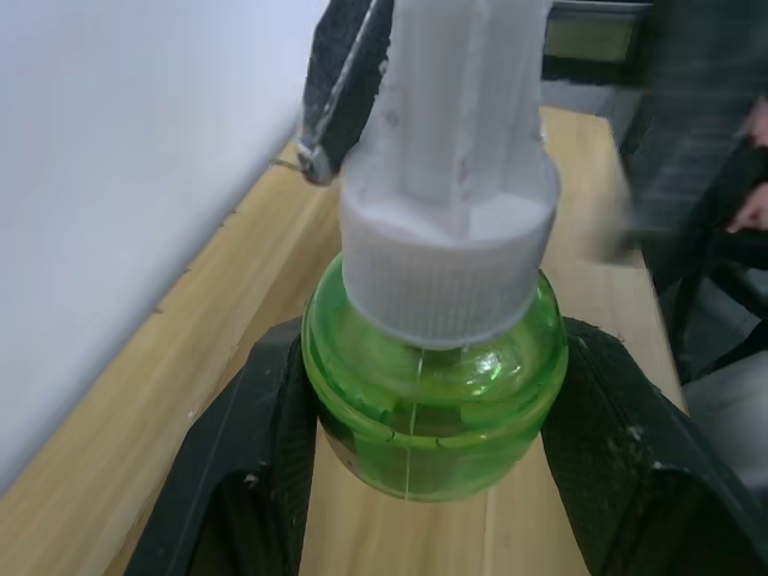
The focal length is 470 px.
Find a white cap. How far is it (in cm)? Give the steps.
Pixel: (451, 189)
Edges: (343, 174), (556, 174)
Size in the image = 556 - 343 = 213 px
Actual size: about 2.6 cm
Depth = focal length * actual size / size in the image = 470 * 2.6 / 213 = 5.7 cm
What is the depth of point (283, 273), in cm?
28.4
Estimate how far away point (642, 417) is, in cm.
6.1
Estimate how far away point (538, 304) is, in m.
0.071
